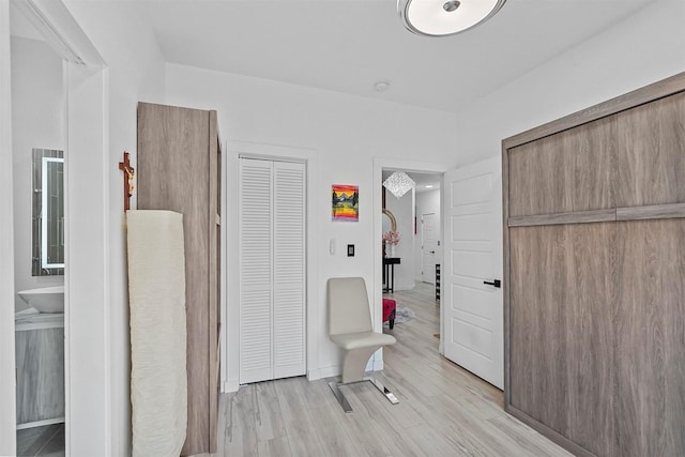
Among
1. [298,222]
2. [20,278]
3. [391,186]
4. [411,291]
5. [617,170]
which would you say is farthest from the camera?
[411,291]

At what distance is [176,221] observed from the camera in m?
1.61

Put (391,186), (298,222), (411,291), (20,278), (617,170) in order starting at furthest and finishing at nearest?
1. (411,291)
2. (391,186)
3. (298,222)
4. (617,170)
5. (20,278)

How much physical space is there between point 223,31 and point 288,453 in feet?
9.14

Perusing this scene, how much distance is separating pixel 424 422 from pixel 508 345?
0.85m

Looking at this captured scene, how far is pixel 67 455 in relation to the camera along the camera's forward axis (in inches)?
47.9

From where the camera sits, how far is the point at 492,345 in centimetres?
279

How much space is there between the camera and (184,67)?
2.62 m

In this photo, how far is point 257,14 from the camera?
78.7 inches

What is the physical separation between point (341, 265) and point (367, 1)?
6.85 ft

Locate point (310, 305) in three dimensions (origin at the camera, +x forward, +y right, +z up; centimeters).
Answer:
(292, -29, -71)

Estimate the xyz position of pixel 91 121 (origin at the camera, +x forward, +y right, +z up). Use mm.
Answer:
(1248, -993, 423)

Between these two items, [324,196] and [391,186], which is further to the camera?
[391,186]

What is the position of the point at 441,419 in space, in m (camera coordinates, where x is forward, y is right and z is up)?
(2.28, 0.72, -1.38)

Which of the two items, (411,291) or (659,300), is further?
(411,291)

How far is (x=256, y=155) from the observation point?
2.79 meters

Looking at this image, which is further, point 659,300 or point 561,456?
point 561,456

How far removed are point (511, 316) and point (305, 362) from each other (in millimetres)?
1828

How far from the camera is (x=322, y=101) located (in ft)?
9.93

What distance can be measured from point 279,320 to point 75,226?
6.34 feet

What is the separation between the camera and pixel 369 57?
249cm

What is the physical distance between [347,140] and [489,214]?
1502mm

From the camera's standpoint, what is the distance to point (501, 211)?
107 inches
